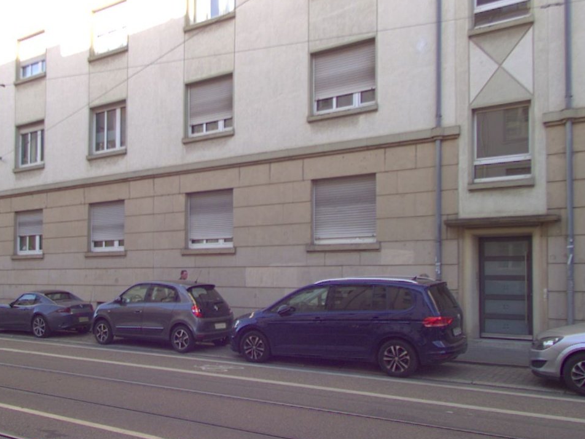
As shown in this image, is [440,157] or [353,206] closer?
[440,157]

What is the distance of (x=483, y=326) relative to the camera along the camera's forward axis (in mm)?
14415

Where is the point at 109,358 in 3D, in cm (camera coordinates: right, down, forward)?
(-356, 264, 1146)

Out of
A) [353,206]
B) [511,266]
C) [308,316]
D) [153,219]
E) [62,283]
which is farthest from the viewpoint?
[62,283]

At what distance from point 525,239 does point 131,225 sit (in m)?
11.0

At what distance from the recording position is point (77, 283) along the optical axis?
1991 centimetres

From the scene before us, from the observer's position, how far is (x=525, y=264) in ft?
46.5

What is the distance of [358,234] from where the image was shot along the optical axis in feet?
51.2

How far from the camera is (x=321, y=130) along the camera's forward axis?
52.8 feet

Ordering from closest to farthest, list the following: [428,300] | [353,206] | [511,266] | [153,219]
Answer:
[428,300] < [511,266] < [353,206] < [153,219]

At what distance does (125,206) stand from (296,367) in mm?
9996

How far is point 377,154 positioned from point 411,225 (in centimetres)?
185

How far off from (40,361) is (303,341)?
488 centimetres

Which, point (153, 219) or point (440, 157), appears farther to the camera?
point (153, 219)

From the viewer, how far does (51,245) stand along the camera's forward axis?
67.9 feet

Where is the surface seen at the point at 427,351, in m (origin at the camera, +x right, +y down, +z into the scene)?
(2.16, 2.10, 10.41)

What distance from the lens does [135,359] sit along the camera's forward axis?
11.8 metres

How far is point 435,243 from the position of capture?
14.6 meters

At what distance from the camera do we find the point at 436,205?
1460 cm

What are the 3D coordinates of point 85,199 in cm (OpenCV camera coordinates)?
(-703, -70, 2012)

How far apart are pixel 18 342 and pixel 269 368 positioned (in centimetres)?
743

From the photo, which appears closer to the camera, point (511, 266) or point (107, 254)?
point (511, 266)

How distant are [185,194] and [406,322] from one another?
30.5 feet
